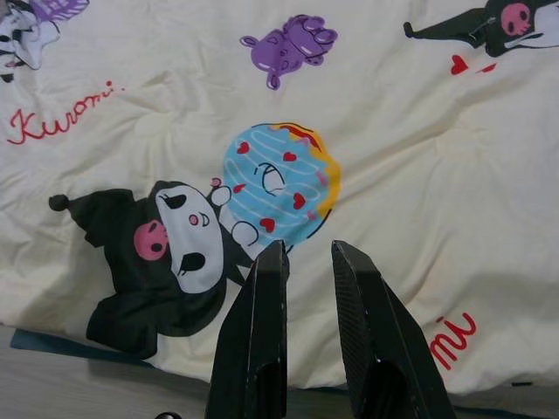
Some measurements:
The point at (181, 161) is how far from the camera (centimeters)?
37.7 cm
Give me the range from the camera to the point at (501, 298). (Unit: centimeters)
28.8 cm
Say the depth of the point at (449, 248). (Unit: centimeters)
30.4 cm
